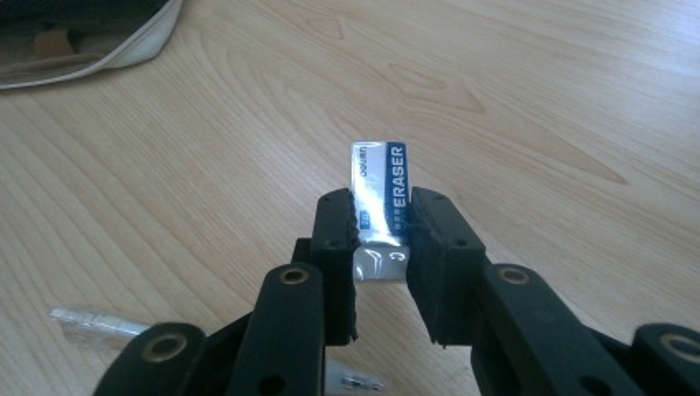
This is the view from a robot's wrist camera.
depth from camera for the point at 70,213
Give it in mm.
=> 189 mm
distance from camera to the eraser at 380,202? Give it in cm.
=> 9.2 cm
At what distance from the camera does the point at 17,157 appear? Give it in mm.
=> 211 mm
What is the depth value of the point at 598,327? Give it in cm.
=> 13.8 cm
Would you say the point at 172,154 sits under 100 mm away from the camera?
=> no
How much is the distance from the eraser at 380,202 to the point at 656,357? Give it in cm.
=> 5.9 cm
